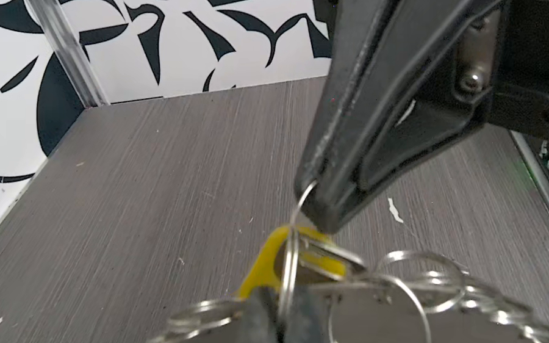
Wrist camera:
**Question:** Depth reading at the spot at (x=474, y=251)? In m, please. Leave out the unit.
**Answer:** 0.421

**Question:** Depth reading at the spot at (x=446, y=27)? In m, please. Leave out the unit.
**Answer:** 0.098

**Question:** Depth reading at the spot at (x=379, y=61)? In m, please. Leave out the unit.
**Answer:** 0.101

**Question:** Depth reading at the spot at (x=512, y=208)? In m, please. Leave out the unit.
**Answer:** 0.440

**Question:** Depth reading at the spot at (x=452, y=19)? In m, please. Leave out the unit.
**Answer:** 0.097

